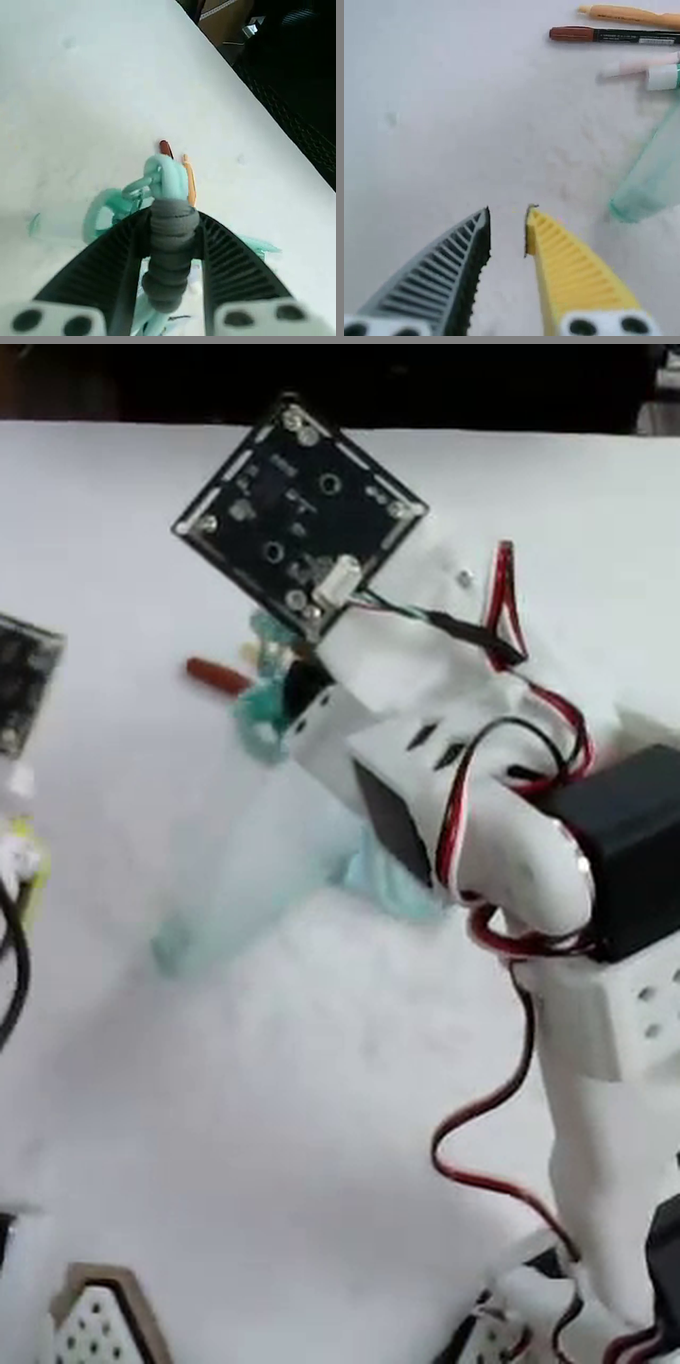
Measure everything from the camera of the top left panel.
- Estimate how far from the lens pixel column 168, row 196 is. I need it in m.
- Approximately 0.130 m.
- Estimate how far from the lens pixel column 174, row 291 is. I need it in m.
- Approximately 0.125 m.
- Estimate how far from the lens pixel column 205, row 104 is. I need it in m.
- Approximately 0.466 m.
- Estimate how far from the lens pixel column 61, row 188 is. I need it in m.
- Approximately 0.355 m.
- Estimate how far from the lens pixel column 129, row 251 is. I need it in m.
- Approximately 0.107 m.
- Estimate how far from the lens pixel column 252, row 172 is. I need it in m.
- Approximately 0.446 m.
